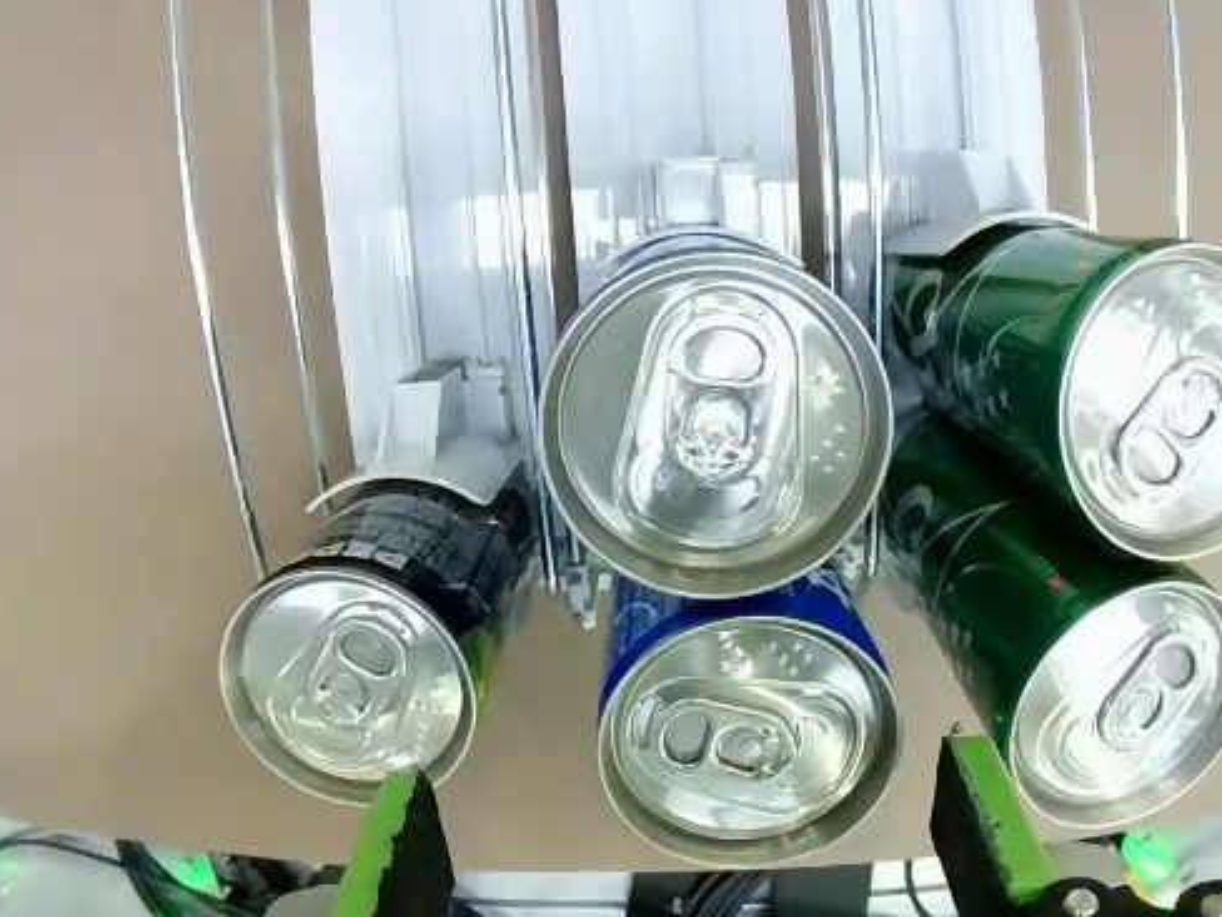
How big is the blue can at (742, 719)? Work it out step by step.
Actual size ≈ 4.9 cm
Edge pixels: (602, 728), (894, 711)
Size in pixels = √((894 − 602)² + (728 − 711)²) = 292 px
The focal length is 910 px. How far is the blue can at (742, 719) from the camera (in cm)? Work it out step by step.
Depth = focal length × actual size ÷ size in pixels = 910 × 4.9 ÷ 292 = 15.3 cm
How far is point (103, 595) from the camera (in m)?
0.305
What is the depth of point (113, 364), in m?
0.273
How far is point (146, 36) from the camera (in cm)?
23.3
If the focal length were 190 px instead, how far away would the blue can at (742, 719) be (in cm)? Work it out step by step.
Depth = focal length × actual size ÷ size in pixels = 190 × 4.9 ÷ 292 = 3.2 cm
